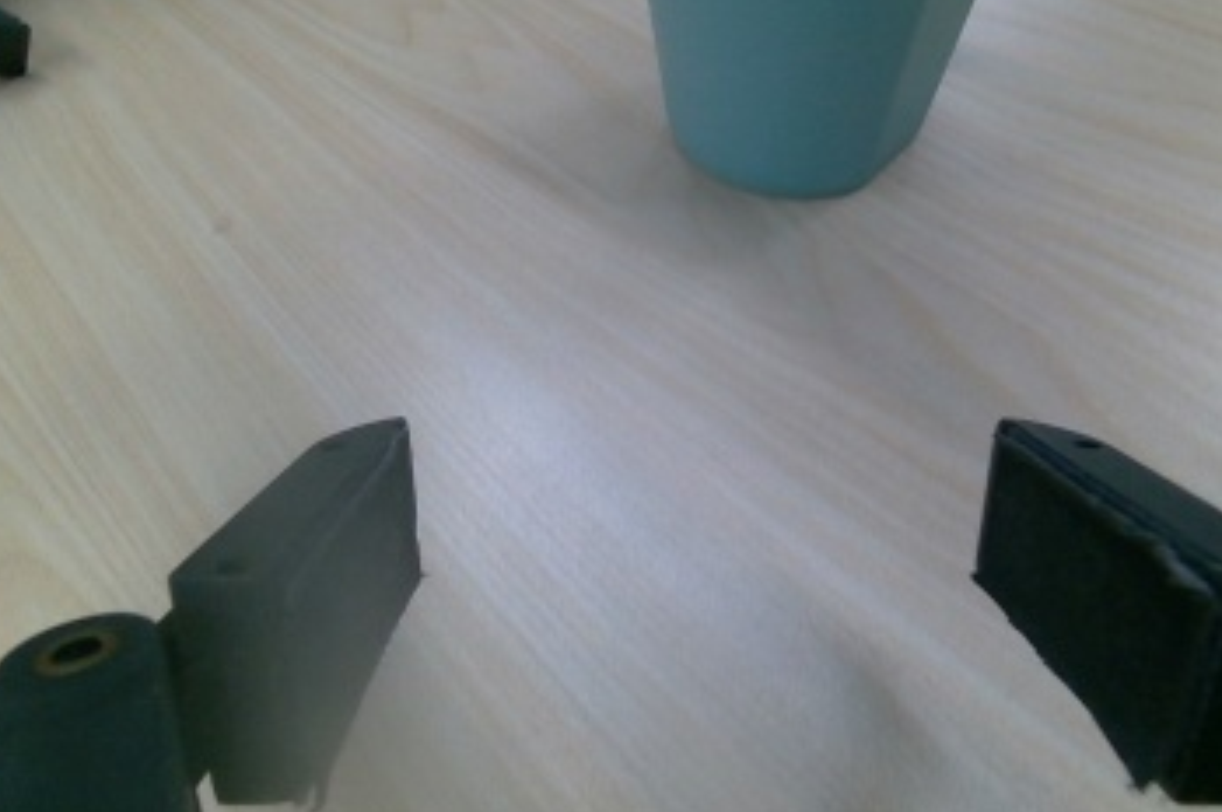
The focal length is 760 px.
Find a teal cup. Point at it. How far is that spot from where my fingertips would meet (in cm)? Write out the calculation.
Where the fingertips would meet: at (692, 456), depth ≈ 11.2 cm
Teal cup: at (800, 71), depth ≈ 16.9 cm
Ahead = object depth - fingertip depth = 16.9 - 11.2 = 5.7 cm
Right of the fingertips ≈ 2.8 cm
Down from the fingertips ≈ -8.2 cm
Distance = √(ahead² + right² + down²) = √(5.7² + 2.8² + (-8.2)²) = 10.4 cm
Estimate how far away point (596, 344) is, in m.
0.181
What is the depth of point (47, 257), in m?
0.213
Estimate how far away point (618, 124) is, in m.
0.226
